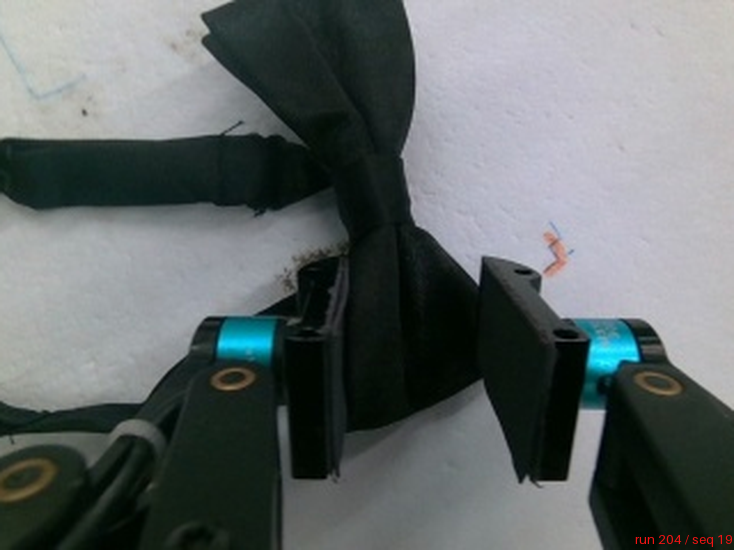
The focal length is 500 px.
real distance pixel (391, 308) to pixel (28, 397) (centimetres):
8.7
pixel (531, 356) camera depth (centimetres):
7.3
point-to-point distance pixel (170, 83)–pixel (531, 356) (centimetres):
11.4
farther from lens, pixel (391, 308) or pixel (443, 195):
pixel (443, 195)
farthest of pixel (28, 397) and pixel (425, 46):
pixel (425, 46)
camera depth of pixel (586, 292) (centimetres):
12.3
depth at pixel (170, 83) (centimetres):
13.1
